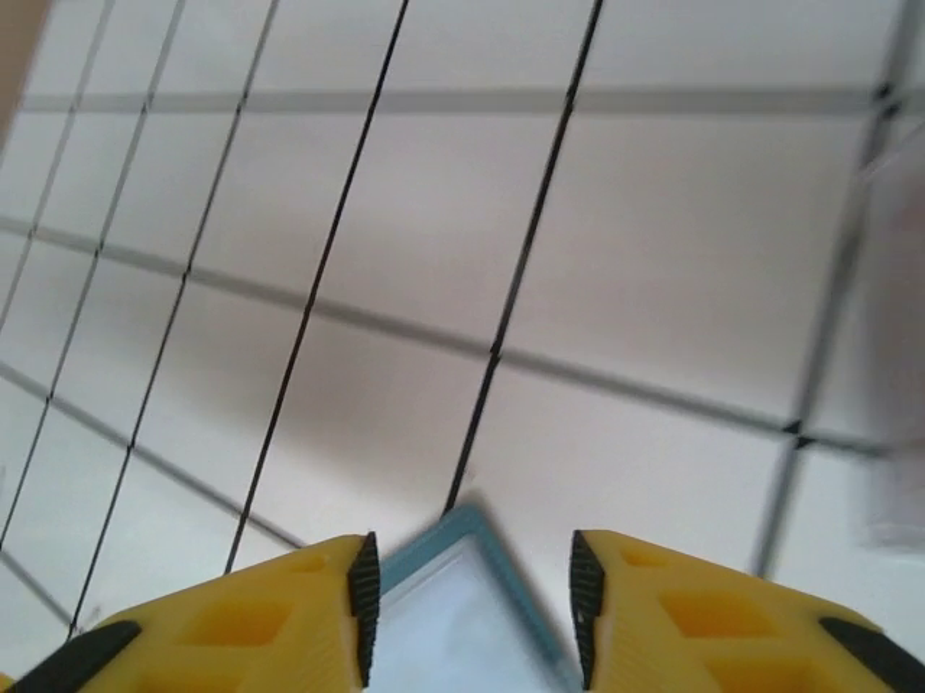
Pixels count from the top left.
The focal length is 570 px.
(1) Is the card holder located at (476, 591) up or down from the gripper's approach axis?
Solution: Down.
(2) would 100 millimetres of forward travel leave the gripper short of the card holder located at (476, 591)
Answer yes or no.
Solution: No.
